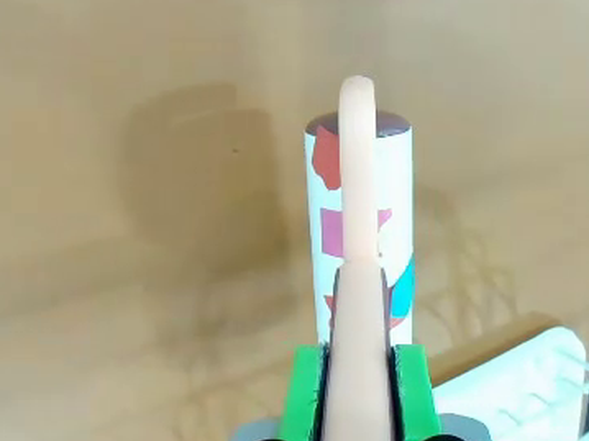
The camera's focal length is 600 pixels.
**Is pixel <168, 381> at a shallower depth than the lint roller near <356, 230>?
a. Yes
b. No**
b

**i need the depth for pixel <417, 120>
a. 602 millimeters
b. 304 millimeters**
b

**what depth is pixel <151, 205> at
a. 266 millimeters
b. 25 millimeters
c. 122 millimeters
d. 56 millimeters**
a

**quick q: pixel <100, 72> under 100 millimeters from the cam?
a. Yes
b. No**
b

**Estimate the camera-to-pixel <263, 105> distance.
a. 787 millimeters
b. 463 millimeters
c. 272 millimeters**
c

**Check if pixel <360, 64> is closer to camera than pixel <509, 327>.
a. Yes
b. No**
a

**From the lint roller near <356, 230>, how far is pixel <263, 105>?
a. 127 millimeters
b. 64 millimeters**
a

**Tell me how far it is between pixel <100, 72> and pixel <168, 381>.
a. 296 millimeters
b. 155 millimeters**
b

